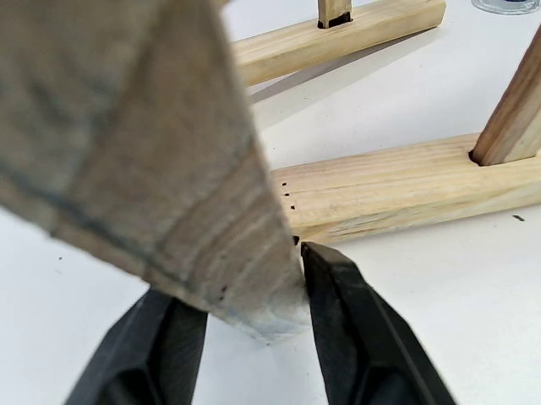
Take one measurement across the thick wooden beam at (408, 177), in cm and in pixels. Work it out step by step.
True size ≈ 4.0 cm
Endpoints: (403, 147), (417, 225)
Size in the image = √((417 - 403)² + (225 - 147)²) = 79 px
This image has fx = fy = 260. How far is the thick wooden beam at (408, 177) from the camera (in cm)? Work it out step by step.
Depth = focal length × true size / size in the image = 260 × 4.0 / 79 = 13.2 cm
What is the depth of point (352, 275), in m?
0.07
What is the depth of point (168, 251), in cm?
6.1
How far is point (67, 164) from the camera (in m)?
0.04
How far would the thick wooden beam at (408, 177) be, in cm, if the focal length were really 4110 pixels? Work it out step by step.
Depth = focal length × true size / size in the image = 4110 × 4.0 / 79 = 208.1 cm
